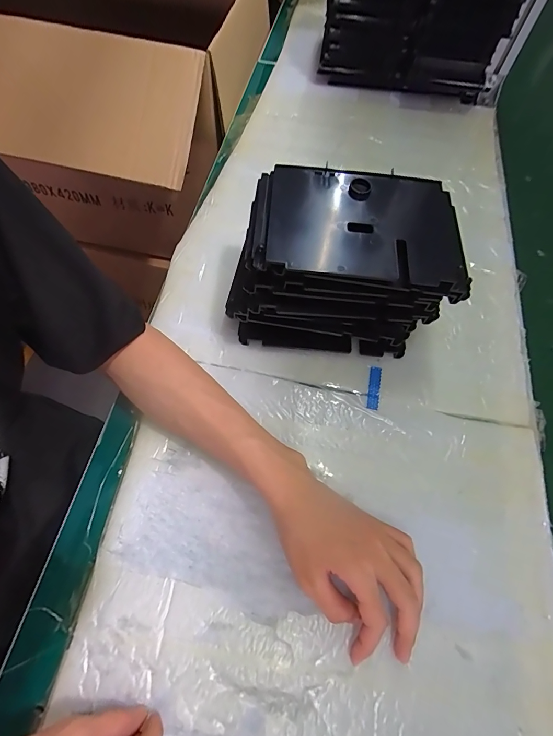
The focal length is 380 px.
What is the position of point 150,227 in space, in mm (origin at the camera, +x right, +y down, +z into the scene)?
(-259, -289, 772)

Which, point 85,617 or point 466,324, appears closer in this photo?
point 85,617

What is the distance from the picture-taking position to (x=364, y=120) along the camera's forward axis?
0.625 meters

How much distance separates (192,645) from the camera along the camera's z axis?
295 millimetres

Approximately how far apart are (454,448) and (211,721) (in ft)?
0.992

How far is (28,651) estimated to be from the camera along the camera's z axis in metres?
0.299

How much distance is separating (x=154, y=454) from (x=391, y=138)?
0.588 m

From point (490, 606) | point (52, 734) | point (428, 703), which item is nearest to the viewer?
point (52, 734)

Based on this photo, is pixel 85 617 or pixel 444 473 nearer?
pixel 85 617

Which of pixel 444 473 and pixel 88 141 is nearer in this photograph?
pixel 444 473

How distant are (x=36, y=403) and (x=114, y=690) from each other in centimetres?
27.9

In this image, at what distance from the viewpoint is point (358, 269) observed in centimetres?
31.6

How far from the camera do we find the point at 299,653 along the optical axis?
0.970ft

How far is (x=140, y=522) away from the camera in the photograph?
13.20 inches

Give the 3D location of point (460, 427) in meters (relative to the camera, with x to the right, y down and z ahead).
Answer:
(0.188, 0.060, 0.384)

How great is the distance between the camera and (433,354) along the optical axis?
418 millimetres

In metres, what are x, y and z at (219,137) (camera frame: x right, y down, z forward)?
(-0.093, -0.380, 0.619)

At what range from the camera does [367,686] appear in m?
0.287

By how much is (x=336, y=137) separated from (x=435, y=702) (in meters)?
0.734

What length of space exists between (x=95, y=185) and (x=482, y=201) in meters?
0.678

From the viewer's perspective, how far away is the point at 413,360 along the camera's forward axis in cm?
41.6

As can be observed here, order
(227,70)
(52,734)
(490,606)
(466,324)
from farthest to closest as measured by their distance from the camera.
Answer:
(227,70) → (466,324) → (490,606) → (52,734)

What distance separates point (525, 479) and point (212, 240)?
17.17 inches
